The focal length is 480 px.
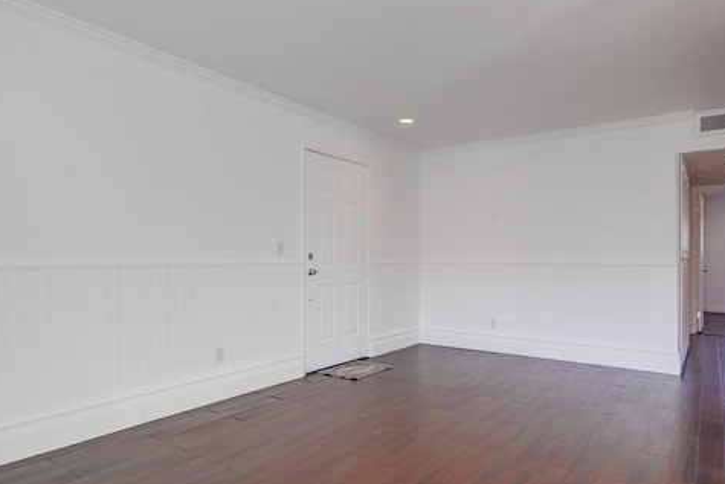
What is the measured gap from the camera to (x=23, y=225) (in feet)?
9.53

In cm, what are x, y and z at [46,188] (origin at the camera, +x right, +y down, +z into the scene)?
(-183, -32, 299)

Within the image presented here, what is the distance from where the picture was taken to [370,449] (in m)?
2.87

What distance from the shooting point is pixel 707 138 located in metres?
4.25

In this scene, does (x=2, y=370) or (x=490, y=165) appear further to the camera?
(x=490, y=165)

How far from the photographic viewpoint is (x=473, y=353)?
18.0 ft

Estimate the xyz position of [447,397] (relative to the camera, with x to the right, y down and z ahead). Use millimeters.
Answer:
(697, 1251, 3832)

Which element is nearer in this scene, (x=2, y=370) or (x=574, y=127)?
(x=2, y=370)

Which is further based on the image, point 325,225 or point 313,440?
point 325,225

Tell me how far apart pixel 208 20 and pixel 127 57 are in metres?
0.77

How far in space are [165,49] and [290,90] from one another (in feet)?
3.39

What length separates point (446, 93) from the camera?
4.01 metres

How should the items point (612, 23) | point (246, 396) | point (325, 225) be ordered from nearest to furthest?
1. point (612, 23)
2. point (246, 396)
3. point (325, 225)

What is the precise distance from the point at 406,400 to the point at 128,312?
2.09 metres

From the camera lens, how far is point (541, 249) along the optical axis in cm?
527

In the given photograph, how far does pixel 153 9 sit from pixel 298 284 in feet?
8.21

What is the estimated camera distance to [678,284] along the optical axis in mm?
4415

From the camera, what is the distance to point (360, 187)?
5319 millimetres

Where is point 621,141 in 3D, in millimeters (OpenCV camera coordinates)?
(2685, -1041, 4714)

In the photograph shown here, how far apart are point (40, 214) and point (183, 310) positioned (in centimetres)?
111

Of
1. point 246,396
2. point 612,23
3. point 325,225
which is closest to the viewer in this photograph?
point 612,23

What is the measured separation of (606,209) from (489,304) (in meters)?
1.71

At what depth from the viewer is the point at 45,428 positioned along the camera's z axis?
116 inches
